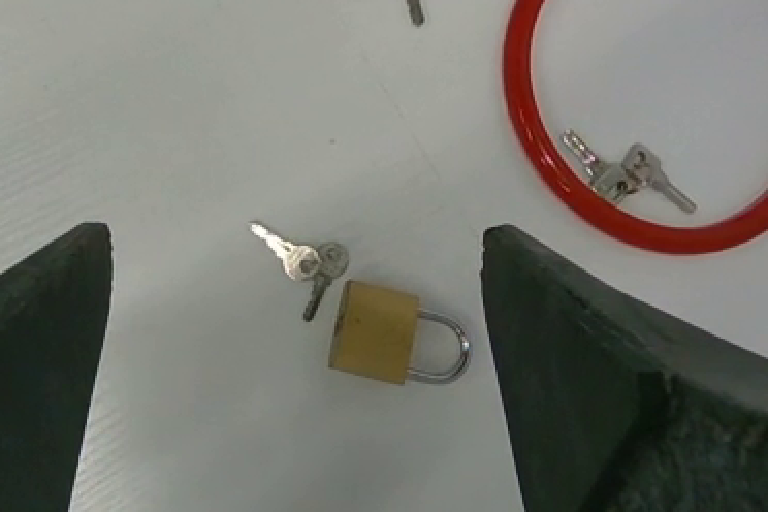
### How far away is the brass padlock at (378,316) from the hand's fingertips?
~0.190m.

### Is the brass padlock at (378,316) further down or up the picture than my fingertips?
Down.

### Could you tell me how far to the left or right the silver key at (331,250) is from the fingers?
0.013m right.

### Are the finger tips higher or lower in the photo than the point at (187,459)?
Higher.

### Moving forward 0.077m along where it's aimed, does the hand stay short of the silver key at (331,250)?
Yep.

